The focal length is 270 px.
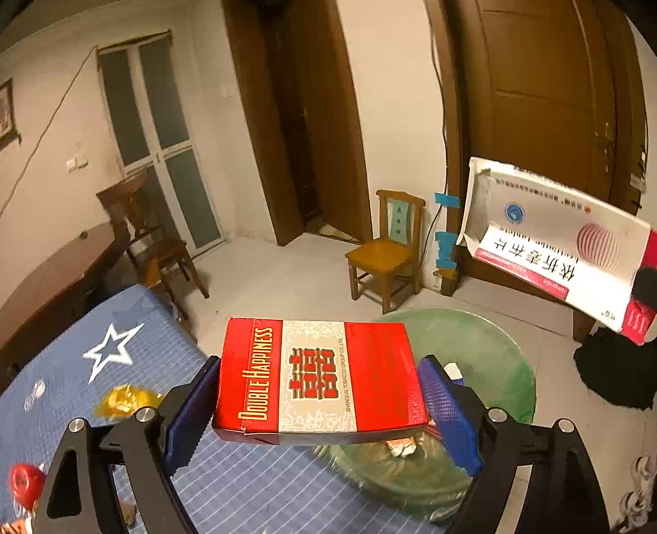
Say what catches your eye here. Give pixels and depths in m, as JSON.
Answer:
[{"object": "blue starred cloth", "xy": [114, 359], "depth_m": 0.323}, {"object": "green bin", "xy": [491, 363], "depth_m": 0.284}, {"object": "red carton", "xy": [320, 381], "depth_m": 0.101}, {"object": "small wooden chair", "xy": [389, 253], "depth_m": 1.269}, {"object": "yellow wrapper", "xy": [125, 399], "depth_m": 0.223}]

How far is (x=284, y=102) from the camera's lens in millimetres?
1772

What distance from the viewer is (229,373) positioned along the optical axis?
9.7cm

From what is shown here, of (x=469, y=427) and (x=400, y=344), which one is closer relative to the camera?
(x=469, y=427)

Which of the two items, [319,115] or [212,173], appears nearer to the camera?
[319,115]

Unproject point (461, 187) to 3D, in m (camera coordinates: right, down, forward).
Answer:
(0.572, -0.348, 1.040)

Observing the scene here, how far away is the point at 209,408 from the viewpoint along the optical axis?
0.084 m

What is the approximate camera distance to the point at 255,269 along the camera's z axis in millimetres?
1880

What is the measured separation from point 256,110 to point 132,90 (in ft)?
3.543

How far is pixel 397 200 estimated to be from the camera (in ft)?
4.020

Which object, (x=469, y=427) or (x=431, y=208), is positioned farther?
(x=431, y=208)

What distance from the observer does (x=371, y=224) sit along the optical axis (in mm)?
1442

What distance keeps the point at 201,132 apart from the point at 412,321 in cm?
228.9

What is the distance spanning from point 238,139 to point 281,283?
1.121 m

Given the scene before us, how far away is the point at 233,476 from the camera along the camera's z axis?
0.185 metres

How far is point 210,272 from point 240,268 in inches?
10.33

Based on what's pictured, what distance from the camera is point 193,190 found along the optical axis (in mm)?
2052

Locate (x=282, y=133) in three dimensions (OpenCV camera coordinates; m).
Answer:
(-0.337, -1.009, 1.857)
